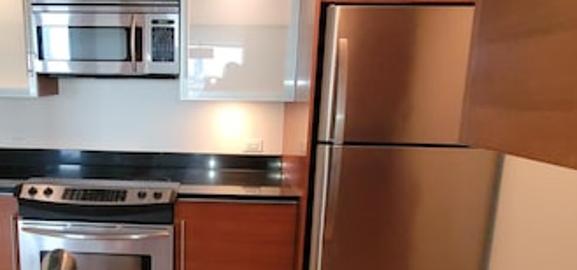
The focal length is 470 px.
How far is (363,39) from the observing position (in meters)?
2.05

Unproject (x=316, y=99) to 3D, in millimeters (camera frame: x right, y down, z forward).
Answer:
(105, -152, 2140)

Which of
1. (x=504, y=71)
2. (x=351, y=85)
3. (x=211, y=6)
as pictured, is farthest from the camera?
(x=211, y=6)

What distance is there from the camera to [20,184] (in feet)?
6.94

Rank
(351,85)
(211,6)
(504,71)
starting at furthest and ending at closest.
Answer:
(211,6) → (351,85) → (504,71)

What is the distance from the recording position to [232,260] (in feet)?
7.56

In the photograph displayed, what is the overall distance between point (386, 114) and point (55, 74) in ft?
5.32

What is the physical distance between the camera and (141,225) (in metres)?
2.20

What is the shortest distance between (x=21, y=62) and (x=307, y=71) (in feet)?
4.95

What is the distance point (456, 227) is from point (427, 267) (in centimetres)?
22

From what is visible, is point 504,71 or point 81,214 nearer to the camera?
point 504,71

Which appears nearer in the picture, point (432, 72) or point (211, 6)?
point (432, 72)

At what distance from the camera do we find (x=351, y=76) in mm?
2042

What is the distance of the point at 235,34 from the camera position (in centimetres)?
251

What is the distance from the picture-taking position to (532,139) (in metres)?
0.67

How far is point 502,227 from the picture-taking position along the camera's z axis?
2.23 metres

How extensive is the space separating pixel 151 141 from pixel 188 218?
68 cm

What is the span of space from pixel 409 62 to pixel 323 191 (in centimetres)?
63

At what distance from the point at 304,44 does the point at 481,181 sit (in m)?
0.97

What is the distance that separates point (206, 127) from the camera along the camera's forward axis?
8.99ft

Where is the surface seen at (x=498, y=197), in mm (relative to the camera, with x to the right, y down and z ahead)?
(879, 279, 2241)

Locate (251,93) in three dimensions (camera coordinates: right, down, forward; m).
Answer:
(-0.21, -0.21, 2.49)

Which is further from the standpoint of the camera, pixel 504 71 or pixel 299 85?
pixel 299 85
